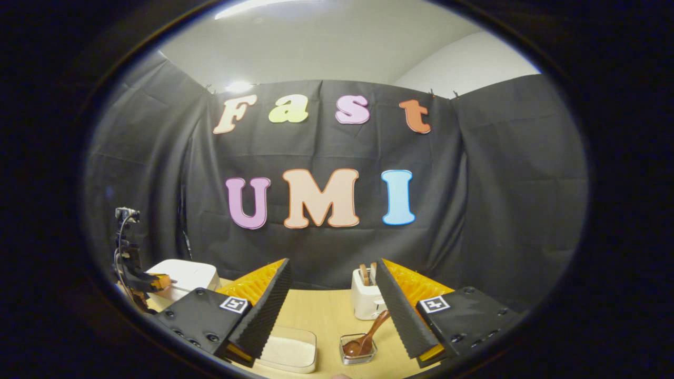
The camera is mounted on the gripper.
Prompt: Range to the point at (302,260)?
Response: 780 mm

Prompt: Let me know the depth of the point at (326,262).
Response: 782 mm

Prompt: State how much farther from the camera the point at (416,108) is than the point at (255,210).
Response: 229 mm

Prompt: Please report the distance between the lens and the point at (324,224).
Response: 805 mm

